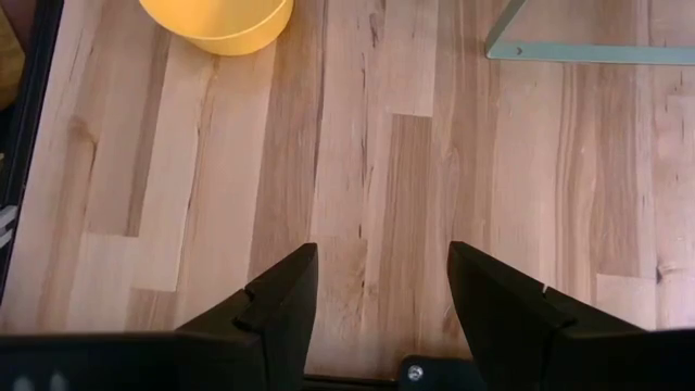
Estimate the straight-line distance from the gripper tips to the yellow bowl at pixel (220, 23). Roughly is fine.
11 inches

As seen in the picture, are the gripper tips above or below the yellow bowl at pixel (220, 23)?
below

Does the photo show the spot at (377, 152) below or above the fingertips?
above

